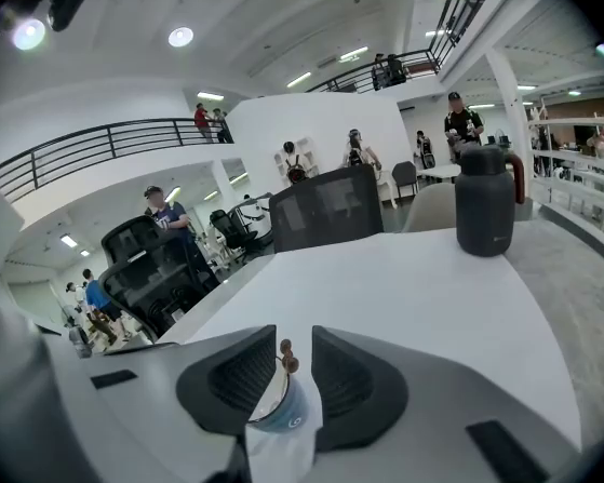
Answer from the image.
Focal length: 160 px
- pixel <414, 126> or pixel <313, 188> in front: pixel <313, 188>
- pixel <320, 254> depth estimate (centimeters): 53.4
- camera range to pixel <420, 158> (centimeters): 347.3
- estimated depth of pixel <263, 175> (centimeters): 369.7
- pixel <360, 206> range from camera (centimeters): 53.9
- pixel <263, 175> distance from pixel <360, 206> (centimeters): 364.8
- point-to-point distance pixel <414, 126>–pixel <313, 188> (centimeters): 460.5
- pixel <373, 255> distance from viewpoint (centimeters): 41.3
